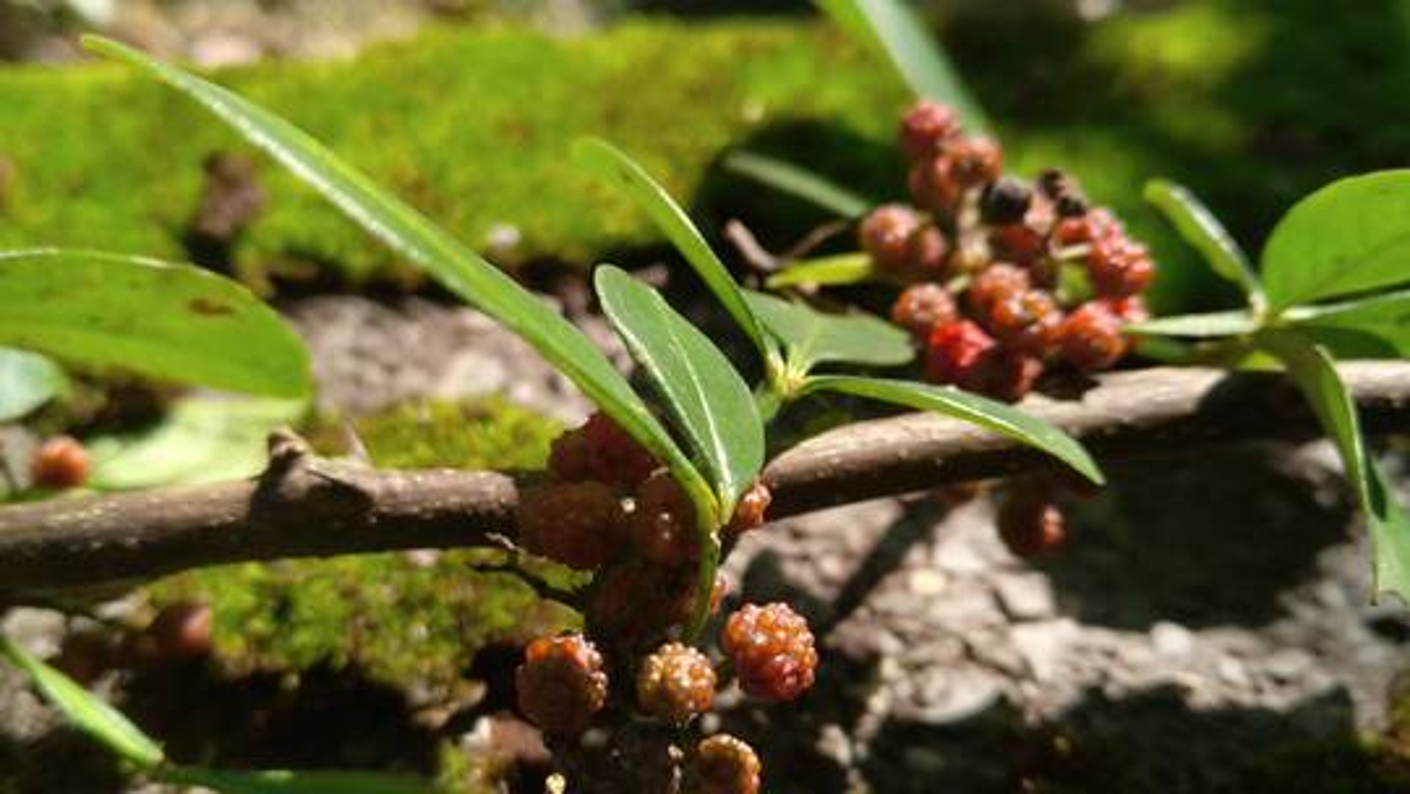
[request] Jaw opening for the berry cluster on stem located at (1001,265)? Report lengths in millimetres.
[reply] 23 mm
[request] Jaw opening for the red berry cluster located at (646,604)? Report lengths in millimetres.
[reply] 22 mm
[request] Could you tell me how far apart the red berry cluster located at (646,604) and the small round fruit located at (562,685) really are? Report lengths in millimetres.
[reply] 10 mm
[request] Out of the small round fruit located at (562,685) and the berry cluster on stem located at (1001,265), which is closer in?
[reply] The small round fruit
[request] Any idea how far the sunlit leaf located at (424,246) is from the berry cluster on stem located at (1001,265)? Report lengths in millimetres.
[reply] 80 mm
